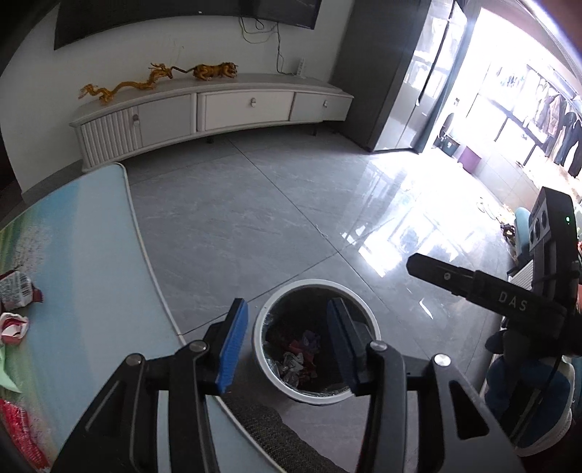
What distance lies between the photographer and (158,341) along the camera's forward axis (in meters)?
0.15

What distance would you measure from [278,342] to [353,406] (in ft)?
1.07

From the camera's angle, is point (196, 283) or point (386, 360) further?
point (196, 283)

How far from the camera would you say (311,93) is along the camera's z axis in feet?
3.96

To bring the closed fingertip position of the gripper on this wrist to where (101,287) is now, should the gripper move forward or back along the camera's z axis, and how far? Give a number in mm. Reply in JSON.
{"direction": "forward", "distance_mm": 28}

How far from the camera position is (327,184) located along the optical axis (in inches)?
46.23

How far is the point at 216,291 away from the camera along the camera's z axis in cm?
67.0

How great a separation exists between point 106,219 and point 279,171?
1026 mm

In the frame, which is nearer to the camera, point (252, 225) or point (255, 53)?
point (252, 225)

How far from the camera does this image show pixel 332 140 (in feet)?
5.18

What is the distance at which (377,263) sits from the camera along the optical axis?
895 mm

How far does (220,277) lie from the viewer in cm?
70.4

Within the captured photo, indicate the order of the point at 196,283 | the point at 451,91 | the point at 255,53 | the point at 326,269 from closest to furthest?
1. the point at 196,283
2. the point at 326,269
3. the point at 255,53
4. the point at 451,91

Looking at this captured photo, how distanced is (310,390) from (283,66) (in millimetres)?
1780

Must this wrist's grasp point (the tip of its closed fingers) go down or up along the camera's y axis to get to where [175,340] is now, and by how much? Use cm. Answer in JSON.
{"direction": "down", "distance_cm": 4.3}

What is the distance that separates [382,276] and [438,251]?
0.51 meters

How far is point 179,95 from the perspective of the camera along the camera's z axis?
78.0 centimetres

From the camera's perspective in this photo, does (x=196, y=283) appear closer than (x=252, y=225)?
Yes

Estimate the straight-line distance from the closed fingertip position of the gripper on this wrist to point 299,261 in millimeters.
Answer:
686

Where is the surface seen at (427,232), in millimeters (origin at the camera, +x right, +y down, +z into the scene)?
(829, -74, 1141)

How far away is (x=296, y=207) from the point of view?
1.00 meters

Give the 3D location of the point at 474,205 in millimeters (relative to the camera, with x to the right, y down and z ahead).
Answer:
(1944, -410, 1698)

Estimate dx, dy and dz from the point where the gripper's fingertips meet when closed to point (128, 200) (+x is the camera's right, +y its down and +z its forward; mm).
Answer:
(-204, -92, 99)

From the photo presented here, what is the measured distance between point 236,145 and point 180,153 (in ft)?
1.12

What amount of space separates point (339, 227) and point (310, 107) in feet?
3.00

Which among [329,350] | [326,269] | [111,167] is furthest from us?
[326,269]

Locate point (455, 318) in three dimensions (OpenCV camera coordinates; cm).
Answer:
(79.5, 34.9, 79.4)
